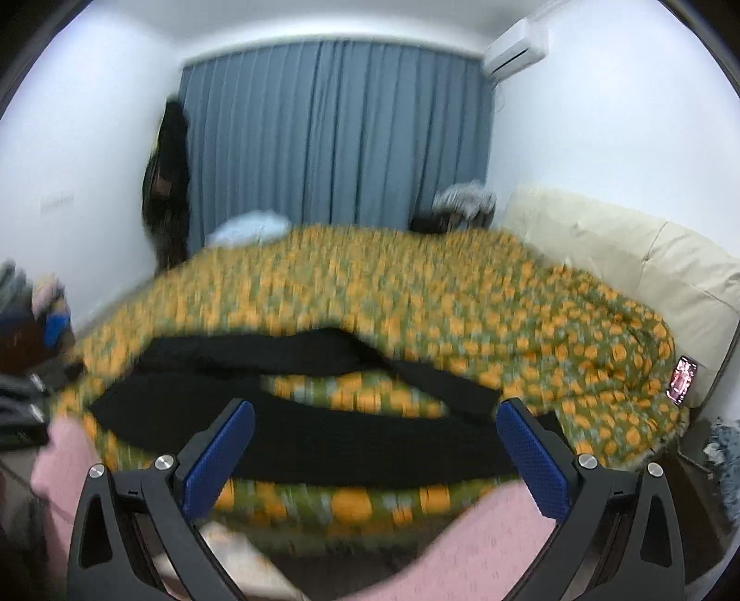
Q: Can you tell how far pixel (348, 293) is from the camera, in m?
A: Approx. 0.975 metres.
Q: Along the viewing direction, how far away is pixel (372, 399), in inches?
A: Approx. 20.6 inches.
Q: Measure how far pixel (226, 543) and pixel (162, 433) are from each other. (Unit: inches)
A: Approx. 9.2 inches.
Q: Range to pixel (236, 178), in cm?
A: Approx. 228.3 centimetres.
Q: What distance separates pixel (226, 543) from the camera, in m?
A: Approx. 0.221 metres.
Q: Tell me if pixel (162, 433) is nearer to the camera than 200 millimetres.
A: No.
